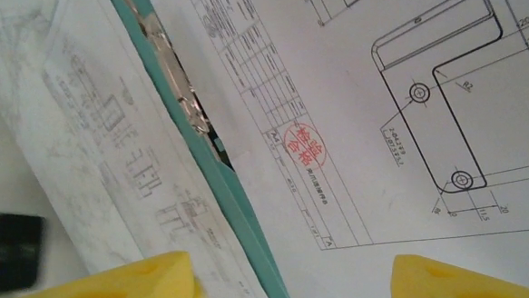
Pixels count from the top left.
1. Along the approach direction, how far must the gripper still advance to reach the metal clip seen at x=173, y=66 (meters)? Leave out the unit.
0.12
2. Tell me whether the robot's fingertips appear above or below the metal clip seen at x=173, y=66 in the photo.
below
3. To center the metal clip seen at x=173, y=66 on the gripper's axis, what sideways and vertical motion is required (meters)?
left: 0.07 and up: 0.02
